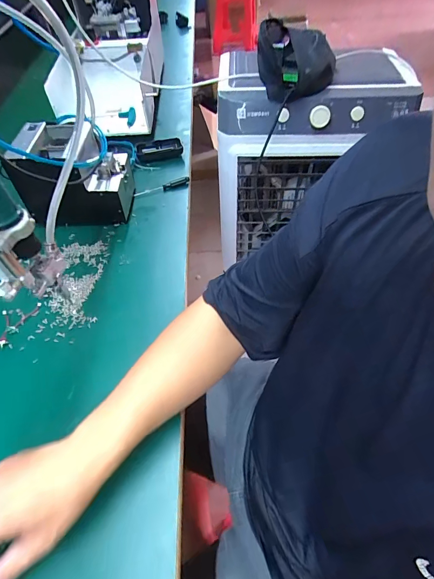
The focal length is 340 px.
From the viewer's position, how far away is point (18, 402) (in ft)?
1.563

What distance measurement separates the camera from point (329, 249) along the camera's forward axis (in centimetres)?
28.8

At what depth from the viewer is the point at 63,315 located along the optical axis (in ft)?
1.770

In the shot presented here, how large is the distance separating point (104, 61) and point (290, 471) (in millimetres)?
908

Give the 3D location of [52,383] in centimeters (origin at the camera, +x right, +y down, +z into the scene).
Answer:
(-24.2, 13.9, 50.0)

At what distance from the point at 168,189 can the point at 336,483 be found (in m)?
0.613

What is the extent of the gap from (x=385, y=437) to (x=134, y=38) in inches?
37.27

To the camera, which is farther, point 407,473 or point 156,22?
point 156,22

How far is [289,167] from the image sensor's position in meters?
0.773

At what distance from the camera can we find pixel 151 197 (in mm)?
726

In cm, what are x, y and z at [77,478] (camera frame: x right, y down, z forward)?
(-13.5, 18.3, 32.9)

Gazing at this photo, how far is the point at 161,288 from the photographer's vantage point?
62.1 centimetres

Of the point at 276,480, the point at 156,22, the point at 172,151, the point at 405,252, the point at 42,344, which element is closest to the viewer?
the point at 405,252

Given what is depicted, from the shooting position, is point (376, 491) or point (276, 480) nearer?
point (376, 491)

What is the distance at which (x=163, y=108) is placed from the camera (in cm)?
85.9

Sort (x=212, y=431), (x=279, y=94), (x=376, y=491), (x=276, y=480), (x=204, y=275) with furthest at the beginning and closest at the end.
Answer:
(x=204, y=275), (x=279, y=94), (x=212, y=431), (x=276, y=480), (x=376, y=491)

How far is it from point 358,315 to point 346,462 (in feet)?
0.458

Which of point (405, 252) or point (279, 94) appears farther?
point (279, 94)

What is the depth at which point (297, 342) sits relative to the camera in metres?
0.347

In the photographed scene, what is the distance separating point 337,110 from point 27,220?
0.600 m

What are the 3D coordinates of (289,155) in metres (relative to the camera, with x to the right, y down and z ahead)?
(0.153, -0.283, 0.716)

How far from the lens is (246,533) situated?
492 mm

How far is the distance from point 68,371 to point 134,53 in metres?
0.750
